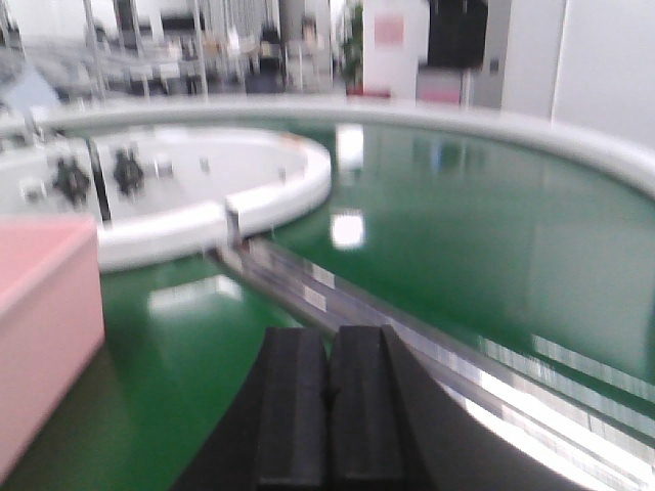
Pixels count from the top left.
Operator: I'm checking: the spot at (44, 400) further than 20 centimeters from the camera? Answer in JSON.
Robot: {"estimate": true}
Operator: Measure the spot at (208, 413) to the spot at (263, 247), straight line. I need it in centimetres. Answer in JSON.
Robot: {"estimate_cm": 29.6}
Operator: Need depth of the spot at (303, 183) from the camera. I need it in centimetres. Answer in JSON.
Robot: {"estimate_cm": 71.6}
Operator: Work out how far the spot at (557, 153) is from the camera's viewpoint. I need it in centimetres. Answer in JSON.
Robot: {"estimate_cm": 110.1}
